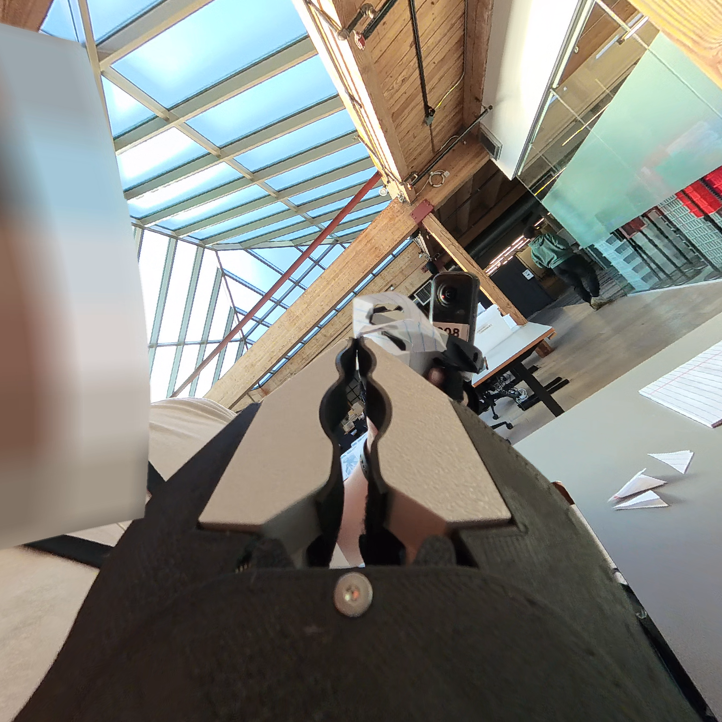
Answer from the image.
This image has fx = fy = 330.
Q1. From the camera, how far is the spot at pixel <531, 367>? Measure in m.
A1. Roughly 4.914 metres from the viewpoint.

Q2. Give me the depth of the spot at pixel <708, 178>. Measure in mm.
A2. Roughly 2880 millimetres from the viewpoint.

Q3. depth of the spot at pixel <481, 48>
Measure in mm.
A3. That's 3384 millimetres.

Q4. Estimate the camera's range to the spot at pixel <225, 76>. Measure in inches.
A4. Roughly 138.0 inches from the viewpoint.

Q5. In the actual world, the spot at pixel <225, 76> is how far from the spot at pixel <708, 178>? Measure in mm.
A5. Somewhere around 4689 millimetres.

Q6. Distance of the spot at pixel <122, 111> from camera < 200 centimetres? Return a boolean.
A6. false

